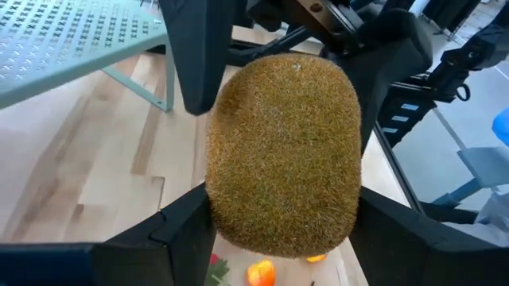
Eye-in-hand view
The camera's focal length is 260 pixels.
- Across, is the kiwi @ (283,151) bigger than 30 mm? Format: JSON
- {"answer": true}
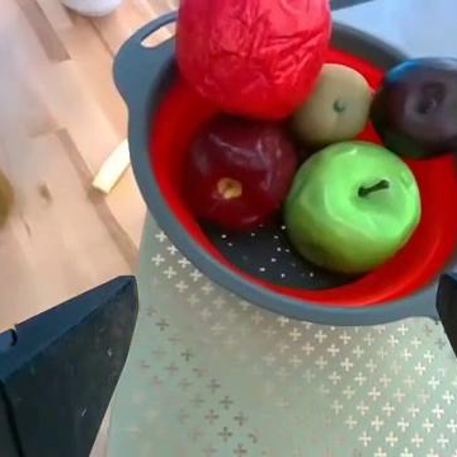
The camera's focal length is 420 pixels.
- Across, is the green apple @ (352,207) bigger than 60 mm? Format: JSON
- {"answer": true}
